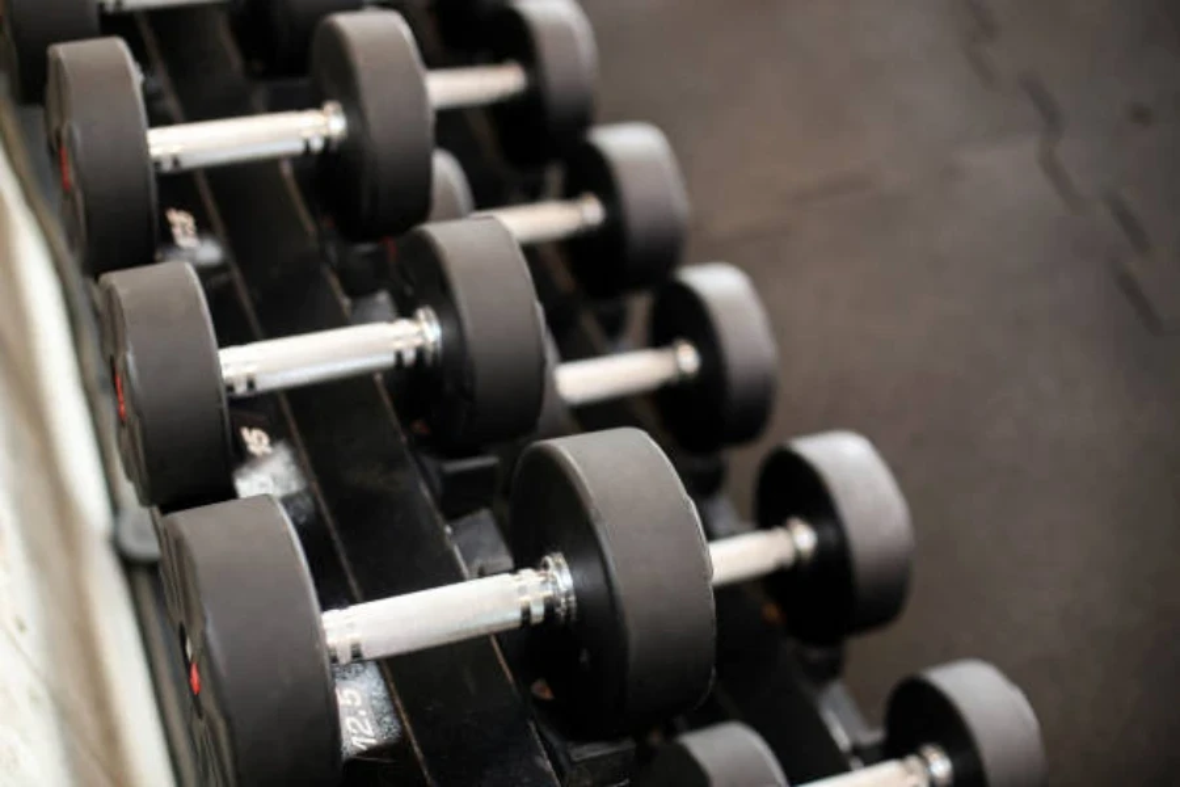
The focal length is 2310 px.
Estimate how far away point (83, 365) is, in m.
1.692
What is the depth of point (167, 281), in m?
1.383
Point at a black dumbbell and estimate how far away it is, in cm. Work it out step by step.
Pixel: (438, 341)
Opposite edges: (119, 392), (536, 322)
Apparent span = sqrt((536 - 119)^2 + (392 - 322)^2) = 423 px
Actual span ≈ 26.0 cm
Distance from the camera = focal length * actual span / apparent span = 2310 * 26.0 / 423 = 142.0 cm
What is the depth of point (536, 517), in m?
1.345
